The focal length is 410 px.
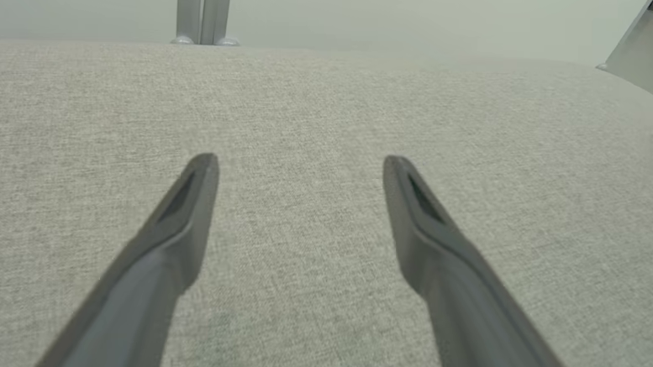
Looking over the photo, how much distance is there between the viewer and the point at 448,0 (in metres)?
0.737

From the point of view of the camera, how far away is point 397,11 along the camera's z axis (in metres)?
0.709

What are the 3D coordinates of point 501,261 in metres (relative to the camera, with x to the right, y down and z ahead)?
(0.082, 0.036, 0.205)

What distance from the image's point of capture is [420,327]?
0.166 meters

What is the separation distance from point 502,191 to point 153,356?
0.223 metres

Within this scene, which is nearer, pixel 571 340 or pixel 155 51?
pixel 571 340

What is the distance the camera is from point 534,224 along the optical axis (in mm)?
233

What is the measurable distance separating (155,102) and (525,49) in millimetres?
899

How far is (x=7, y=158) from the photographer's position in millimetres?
167

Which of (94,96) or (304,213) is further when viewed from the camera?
(94,96)

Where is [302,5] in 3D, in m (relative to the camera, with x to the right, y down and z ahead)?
(-0.039, -0.286, 0.630)

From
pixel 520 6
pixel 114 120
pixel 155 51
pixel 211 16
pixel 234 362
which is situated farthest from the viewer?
pixel 520 6

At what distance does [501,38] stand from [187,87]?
2.598 ft

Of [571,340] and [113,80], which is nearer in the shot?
[571,340]

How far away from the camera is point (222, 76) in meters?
0.276

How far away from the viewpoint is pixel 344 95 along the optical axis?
29.1 centimetres

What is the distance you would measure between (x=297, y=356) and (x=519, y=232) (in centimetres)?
14.1

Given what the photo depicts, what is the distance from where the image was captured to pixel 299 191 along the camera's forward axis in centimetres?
20.0

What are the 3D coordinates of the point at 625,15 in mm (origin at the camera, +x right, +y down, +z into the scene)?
(695, -392, 964)

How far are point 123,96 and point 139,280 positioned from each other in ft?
0.614

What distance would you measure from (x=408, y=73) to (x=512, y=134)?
0.340 feet

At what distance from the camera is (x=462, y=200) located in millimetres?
231

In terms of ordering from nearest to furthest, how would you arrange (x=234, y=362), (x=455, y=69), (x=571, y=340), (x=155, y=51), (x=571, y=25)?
(x=234, y=362) < (x=571, y=340) < (x=155, y=51) < (x=455, y=69) < (x=571, y=25)
